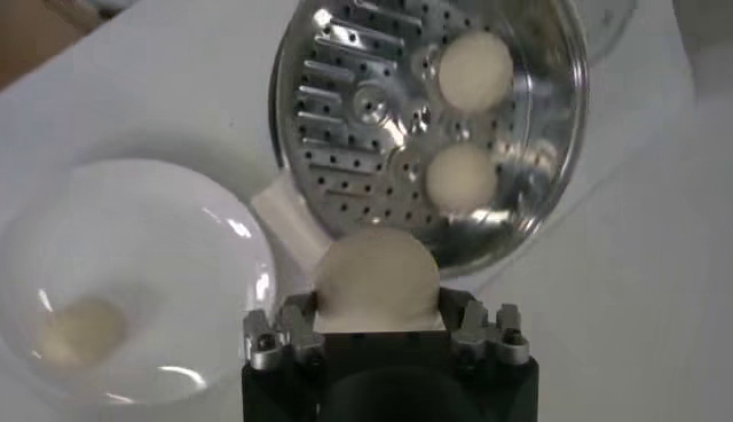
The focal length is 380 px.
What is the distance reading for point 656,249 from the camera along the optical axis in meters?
0.75

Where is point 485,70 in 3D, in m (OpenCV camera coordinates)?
(0.110, -0.140, 0.358)

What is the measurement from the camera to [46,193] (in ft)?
1.35

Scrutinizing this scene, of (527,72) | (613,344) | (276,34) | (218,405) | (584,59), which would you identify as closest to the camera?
(584,59)

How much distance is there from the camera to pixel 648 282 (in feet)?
2.50

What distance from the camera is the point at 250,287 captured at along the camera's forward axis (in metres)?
0.51

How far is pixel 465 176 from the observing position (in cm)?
38.0

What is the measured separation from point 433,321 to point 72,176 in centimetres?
42.8

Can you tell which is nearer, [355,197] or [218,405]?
[355,197]

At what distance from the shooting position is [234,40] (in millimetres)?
458

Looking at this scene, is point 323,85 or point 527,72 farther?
point 527,72

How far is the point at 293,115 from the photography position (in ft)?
1.16

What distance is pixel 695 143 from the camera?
733 mm

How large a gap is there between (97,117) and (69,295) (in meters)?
0.22

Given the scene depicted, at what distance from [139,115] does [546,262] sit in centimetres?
66.1

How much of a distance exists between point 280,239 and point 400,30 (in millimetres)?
233

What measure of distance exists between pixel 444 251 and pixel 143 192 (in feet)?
1.19

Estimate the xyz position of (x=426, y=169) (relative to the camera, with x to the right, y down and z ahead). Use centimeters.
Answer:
(6.2, -5.2, 40.5)

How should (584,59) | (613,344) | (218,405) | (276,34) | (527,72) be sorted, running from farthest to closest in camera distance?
(613,344) → (218,405) → (276,34) → (527,72) → (584,59)

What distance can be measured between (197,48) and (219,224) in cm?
21.4

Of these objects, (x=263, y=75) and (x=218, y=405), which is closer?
(x=263, y=75)

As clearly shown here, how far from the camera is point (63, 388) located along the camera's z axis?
1.549 ft

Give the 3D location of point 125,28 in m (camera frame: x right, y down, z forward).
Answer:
(-0.276, -0.215, 0.423)
